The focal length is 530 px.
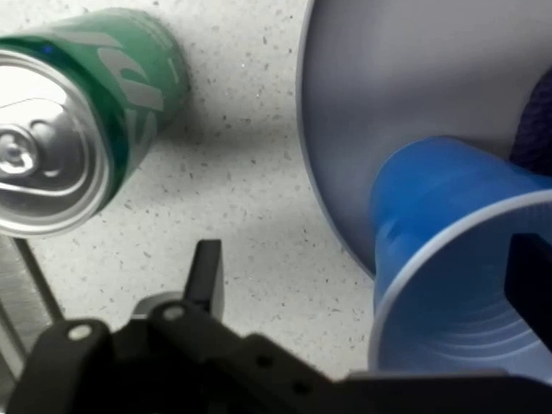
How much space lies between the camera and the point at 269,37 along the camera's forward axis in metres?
0.230

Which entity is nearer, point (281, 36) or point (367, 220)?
point (281, 36)

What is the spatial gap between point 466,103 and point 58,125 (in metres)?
0.173

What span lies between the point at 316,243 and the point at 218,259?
130 millimetres

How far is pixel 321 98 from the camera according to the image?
9.34 inches

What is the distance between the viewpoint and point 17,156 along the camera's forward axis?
0.145 metres

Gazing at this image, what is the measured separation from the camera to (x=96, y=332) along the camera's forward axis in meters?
0.107

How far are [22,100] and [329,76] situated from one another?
0.133m

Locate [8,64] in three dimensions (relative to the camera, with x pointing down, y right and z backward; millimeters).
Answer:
(-37, -70, -137)

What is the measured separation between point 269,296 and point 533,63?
0.166m

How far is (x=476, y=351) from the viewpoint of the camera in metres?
0.186

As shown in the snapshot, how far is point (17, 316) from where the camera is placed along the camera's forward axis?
0.975 ft

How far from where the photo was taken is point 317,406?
82mm

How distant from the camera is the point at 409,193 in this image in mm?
180

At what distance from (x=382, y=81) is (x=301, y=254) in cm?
9.4

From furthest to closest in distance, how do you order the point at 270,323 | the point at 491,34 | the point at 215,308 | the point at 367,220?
1. the point at 270,323
2. the point at 367,220
3. the point at 491,34
4. the point at 215,308

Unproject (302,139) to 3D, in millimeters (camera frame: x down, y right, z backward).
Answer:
(-31, 12, -241)

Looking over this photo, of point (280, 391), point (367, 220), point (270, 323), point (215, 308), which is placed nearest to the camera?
point (280, 391)

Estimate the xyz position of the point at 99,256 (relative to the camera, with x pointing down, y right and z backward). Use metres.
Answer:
(0.026, -0.093, -0.279)

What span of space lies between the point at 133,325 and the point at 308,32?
15.4 centimetres

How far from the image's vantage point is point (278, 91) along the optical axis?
24.0 centimetres

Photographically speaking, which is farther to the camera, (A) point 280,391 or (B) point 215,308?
(B) point 215,308
